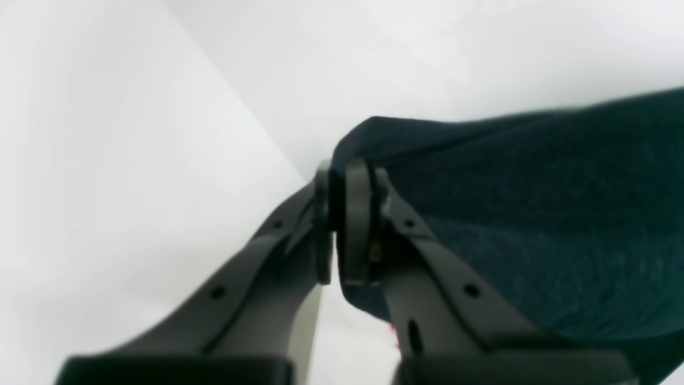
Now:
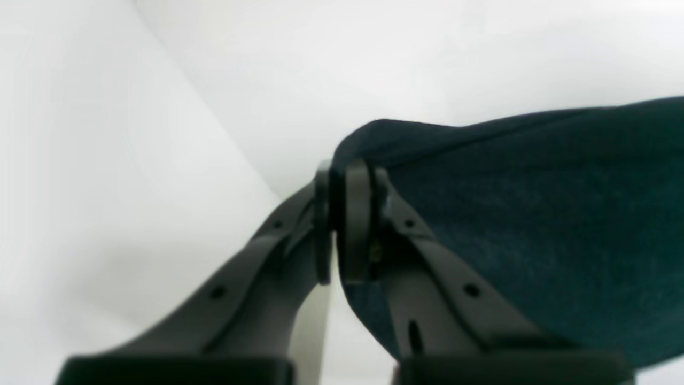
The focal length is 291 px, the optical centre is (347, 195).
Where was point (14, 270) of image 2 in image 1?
[12, 183]
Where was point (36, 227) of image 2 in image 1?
[33, 145]
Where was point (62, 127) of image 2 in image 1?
[57, 54]
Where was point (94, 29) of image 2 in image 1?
out of view
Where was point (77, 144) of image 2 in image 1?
[73, 72]
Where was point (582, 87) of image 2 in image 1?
[599, 15]
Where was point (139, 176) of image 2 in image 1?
[135, 110]
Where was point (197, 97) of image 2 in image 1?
[195, 40]
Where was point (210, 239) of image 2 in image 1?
[207, 180]
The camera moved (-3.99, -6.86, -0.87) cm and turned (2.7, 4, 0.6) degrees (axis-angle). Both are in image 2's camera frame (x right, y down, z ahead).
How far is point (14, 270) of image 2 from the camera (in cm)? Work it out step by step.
Match in image 1: (12, 183)
Lens distortion: too large to triangulate
Estimated depth ≈ 27.2 cm
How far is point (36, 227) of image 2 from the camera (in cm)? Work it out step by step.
Match in image 1: (33, 145)
Lens distortion: too large to triangulate
Estimated depth ≈ 29.1 cm
